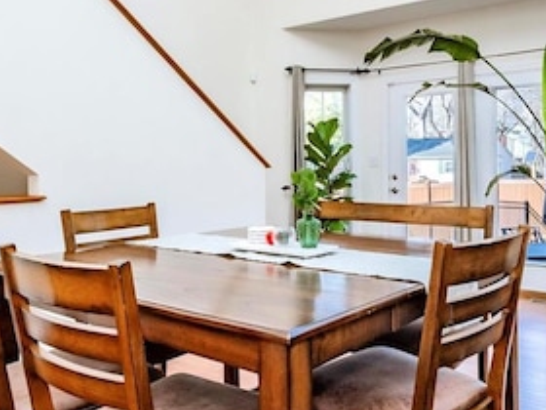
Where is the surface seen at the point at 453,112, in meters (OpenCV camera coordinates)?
(1.62, -0.82, 5.68)

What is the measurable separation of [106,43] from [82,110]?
1.36ft

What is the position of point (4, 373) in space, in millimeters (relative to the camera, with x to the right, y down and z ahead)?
(-598, 383, 1468)

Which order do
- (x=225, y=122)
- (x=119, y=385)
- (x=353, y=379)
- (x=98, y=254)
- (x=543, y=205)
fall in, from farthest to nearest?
(x=543, y=205), (x=225, y=122), (x=98, y=254), (x=353, y=379), (x=119, y=385)

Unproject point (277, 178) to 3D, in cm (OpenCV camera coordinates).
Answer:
(6, -24, 614)

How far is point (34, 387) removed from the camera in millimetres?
1370

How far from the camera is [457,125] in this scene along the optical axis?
216 inches

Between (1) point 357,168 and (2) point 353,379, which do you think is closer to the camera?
(2) point 353,379

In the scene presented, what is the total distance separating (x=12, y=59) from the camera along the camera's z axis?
327 centimetres

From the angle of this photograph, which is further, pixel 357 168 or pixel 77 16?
pixel 357 168

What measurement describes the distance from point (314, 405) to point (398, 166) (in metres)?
4.69

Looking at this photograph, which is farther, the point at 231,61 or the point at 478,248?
the point at 231,61

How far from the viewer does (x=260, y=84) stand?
6.23m

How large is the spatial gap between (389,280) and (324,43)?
15.7 ft

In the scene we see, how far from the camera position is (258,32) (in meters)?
6.27

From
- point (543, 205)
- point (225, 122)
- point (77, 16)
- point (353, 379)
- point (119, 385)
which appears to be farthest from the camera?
point (543, 205)

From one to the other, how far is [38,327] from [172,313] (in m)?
0.27

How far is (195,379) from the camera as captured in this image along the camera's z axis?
170 cm

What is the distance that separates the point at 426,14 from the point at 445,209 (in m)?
3.53

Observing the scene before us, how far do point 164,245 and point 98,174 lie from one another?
1.33 metres

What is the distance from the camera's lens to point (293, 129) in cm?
602

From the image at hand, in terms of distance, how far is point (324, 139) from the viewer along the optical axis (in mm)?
5866

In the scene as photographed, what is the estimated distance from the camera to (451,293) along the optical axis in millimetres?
1530
